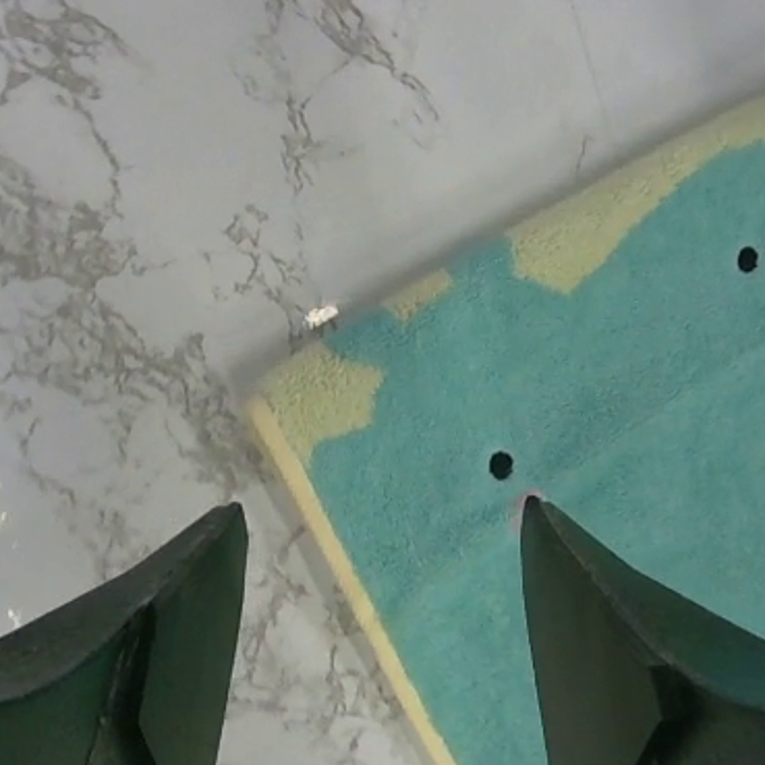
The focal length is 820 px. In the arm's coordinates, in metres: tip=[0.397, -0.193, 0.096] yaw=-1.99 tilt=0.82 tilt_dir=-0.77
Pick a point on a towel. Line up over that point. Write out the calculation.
Towel: at (689, 355)
Spot straight below the gripper: (289, 456)
Gap right in the image ≈ 0.141 m
Gap up in the image ≈ 0.022 m
Image right, in the arm's axes = (cos(yaw), sin(yaw)) = (cos(-1.99), sin(-1.99)) = (-0.407, -0.913)
Image up, in the arm's axes = (-sin(yaw), cos(yaw)) = (0.913, -0.407)
Move = gap right * image right + gap up * image up = 0.141 * (-0.407, -0.913) + 0.022 * (0.913, -0.407) = (-0.037, -0.138) m
New position = tip + move = (0.397, -0.193) + (-0.037, -0.138) = (0.360, -0.331) m
Length of the move = sqrt((-0.037)^2 + (-0.138)^2) = 0.143 m
Already lined up (within 0.02 m)? 0.143 >= 0.02, so no
